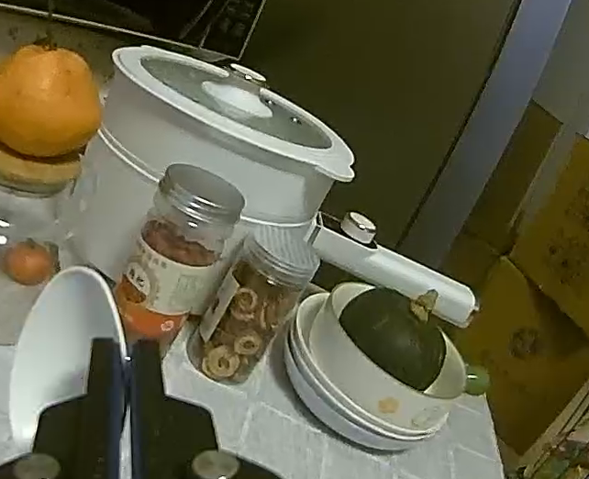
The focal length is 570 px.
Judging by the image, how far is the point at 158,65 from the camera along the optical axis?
48.6 centimetres

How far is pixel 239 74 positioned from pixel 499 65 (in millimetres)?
406

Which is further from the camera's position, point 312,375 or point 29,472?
point 312,375

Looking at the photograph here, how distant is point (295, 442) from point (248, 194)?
0.195 m

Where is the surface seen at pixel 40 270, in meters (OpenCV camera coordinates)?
(-0.168, 0.022, 0.349)

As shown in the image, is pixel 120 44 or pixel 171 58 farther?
pixel 120 44

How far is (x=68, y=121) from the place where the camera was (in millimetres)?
314

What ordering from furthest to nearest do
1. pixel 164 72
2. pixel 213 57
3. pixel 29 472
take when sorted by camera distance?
pixel 213 57
pixel 164 72
pixel 29 472

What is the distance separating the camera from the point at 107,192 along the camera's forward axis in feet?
1.426

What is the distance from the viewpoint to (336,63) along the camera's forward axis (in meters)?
0.835

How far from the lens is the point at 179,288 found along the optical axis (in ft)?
1.214

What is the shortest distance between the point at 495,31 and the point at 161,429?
0.742 meters

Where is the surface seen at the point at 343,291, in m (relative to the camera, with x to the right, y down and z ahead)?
(0.044, 0.045, 0.495)

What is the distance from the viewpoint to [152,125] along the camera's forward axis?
1.338ft

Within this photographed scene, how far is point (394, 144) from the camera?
31.34 inches

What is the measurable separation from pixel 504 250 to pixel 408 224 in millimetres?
490

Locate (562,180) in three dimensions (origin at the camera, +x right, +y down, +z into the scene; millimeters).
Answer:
(571, -111, 1082)

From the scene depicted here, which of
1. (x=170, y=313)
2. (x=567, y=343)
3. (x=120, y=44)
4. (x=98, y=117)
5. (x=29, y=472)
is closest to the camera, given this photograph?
(x=29, y=472)

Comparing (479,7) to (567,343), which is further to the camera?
(567,343)

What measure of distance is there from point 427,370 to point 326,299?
12.2cm

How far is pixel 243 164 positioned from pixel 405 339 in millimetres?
186

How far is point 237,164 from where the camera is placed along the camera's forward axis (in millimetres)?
409

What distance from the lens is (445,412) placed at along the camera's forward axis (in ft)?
1.523
